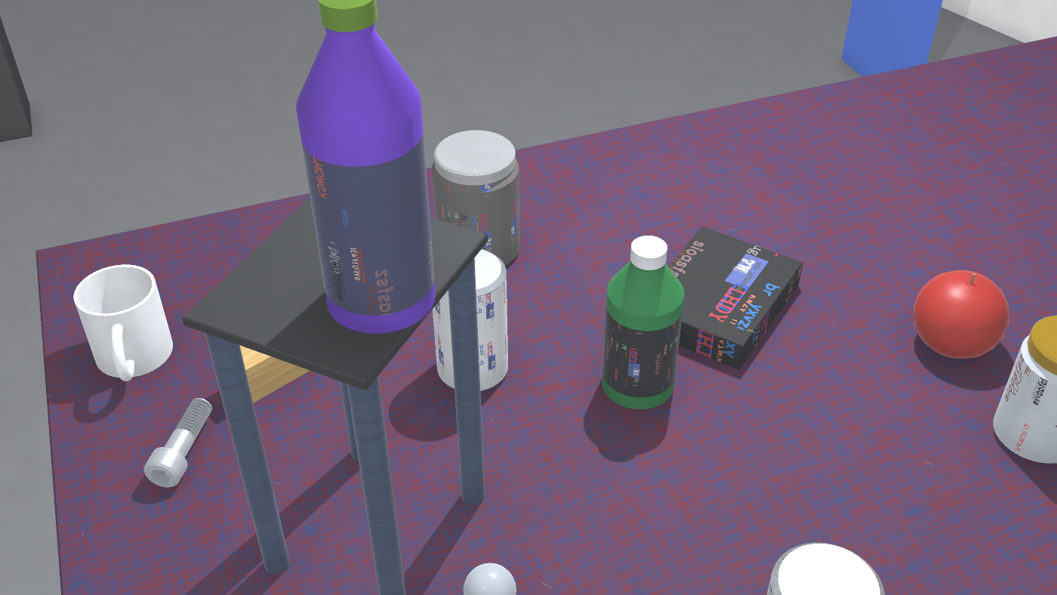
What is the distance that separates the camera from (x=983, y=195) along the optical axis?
1.270m

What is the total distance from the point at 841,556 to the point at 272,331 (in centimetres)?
40.5

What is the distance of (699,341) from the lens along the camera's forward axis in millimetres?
1068

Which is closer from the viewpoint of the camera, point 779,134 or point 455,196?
point 455,196

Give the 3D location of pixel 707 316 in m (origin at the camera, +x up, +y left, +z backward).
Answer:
(-0.018, -0.168, -1.071)

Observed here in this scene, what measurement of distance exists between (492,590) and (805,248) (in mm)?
552

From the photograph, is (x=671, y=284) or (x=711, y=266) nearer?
(x=671, y=284)

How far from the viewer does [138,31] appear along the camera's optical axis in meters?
3.089

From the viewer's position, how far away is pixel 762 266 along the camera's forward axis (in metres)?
1.128

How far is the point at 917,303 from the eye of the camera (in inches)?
41.73

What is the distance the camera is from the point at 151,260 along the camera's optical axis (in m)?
1.188

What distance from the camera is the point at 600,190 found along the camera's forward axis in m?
1.280

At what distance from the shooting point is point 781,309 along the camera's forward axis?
1122 mm

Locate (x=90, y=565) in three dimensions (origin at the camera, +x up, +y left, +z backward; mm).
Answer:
(-212, 345, -898)

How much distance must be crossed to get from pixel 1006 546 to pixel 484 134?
60.4 centimetres

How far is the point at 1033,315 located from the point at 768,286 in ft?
0.870

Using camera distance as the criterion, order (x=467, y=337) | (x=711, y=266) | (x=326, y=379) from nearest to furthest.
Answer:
(x=467, y=337) < (x=326, y=379) < (x=711, y=266)
